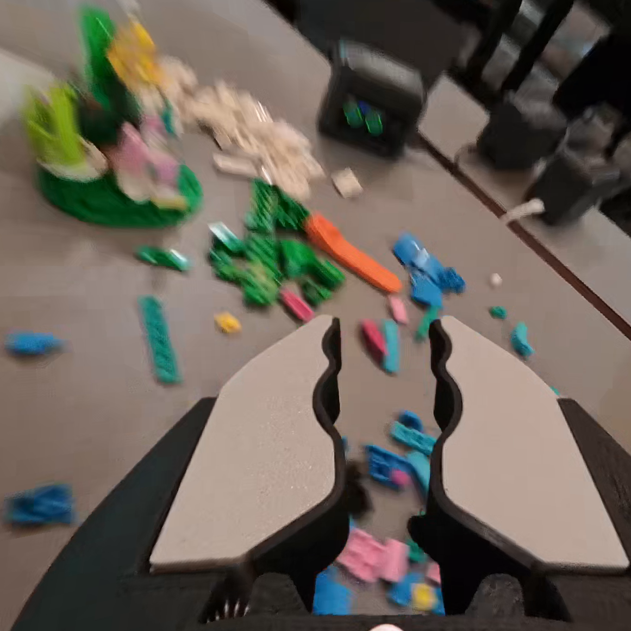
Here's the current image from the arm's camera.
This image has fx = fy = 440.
**Please report the distance between the lens and point column 32, row 365.**
8.0 inches.

**Seen from the camera, which is farther off, point column 412, row 360 or point column 417, row 275?**
Point column 417, row 275.

**Distance of point column 417, row 275 relative to point column 213, row 128?**
6.9 inches.

